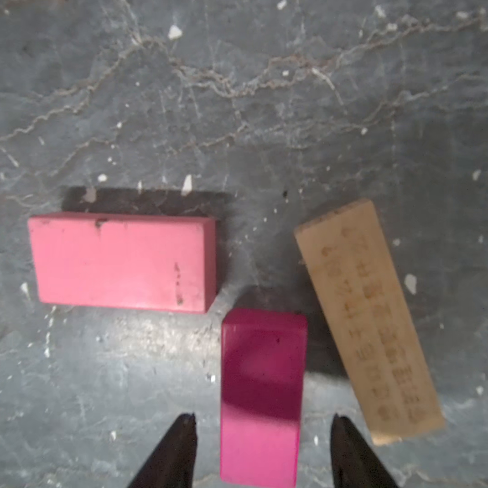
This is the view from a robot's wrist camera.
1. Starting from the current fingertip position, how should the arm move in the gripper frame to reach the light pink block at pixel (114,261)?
5.1 cm left; 4.1 cm up; 2.6 cm forward
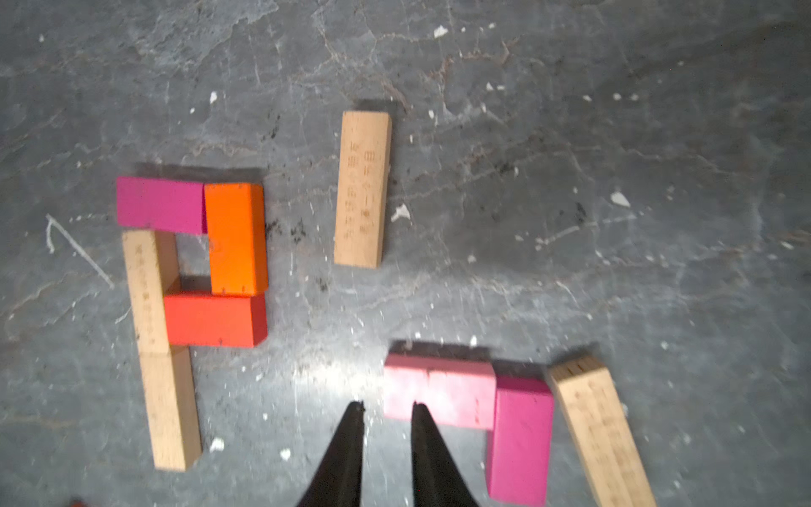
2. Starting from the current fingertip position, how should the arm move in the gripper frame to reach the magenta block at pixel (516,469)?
6.7 cm right; 7.6 cm down; 2.6 cm forward
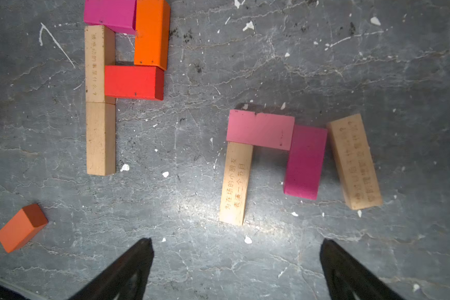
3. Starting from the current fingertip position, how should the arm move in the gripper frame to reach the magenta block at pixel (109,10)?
13.4 cm left; 12.6 cm up; 15.4 cm forward
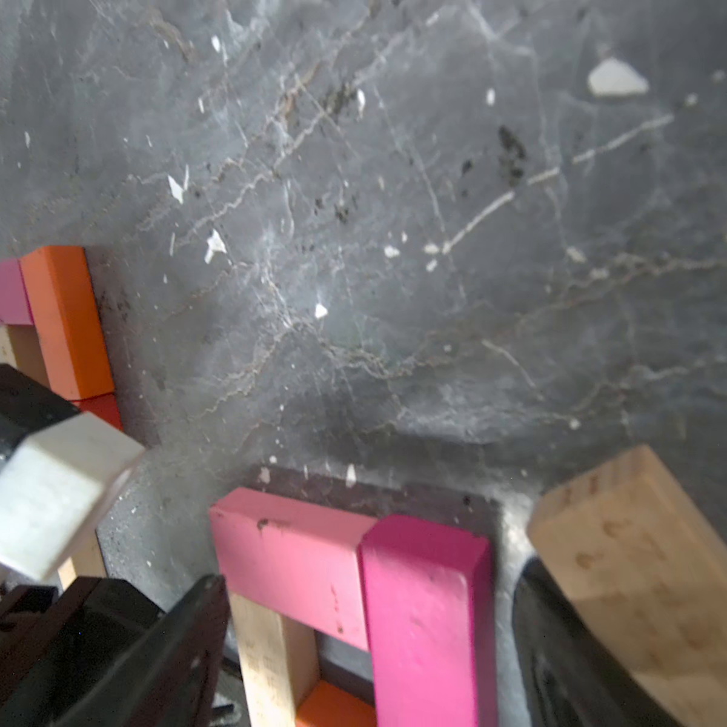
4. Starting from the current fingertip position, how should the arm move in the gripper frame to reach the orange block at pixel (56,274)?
13.1 cm left; 4.4 cm up; 9.9 cm forward
